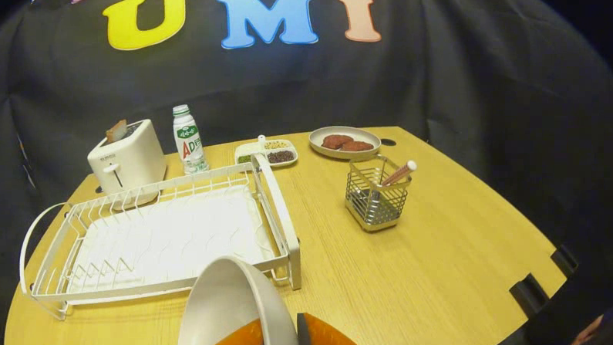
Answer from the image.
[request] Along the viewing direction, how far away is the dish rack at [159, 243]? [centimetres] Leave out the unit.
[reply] 34.2
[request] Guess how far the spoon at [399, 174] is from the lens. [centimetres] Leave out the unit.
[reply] 31.4
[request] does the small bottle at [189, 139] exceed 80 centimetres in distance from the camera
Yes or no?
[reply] no
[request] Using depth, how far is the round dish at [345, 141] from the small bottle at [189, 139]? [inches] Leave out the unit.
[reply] 16.2
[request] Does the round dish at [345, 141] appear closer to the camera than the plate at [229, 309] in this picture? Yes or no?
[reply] no
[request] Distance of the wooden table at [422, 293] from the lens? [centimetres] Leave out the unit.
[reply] 26.6
